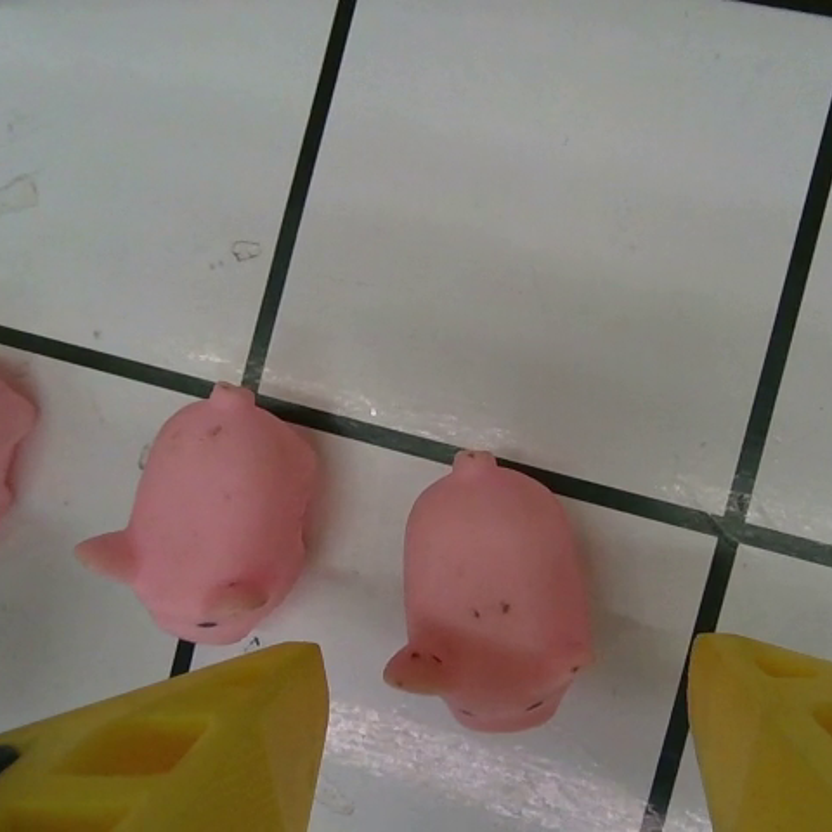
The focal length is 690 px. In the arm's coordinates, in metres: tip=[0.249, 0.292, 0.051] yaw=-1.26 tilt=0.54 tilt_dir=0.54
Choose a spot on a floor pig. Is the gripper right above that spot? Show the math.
Floor pig: at (491, 588)
Going straight down, the gripper lands at: (518, 645)
Error right in the picture ~ -0.005 m
Error up in the picture ~ 0.009 m
Picture right, in the arm's axes = (cos(yaw), sin(yaw)) = (cos(-1.26), sin(-1.26)) = (0.306, -0.952)
Picture up, in the arm's axes = (-sin(yaw), cos(yaw)) = (0.952, 0.306)
Move = error right * picture right + error up * picture up = -0.005 * (0.306, -0.952) + 0.009 * (0.952, 0.306) = (0.007, 0.008) m
Target = tip + move = (0.249, 0.292) + (0.007, 0.008) = (0.256, 0.300) m
Distance to move = sqrt(0.007**2 + 0.008**2) = 0.011 m
Lined up (within 0.02 m)? 0.011 < 0.02, so yes
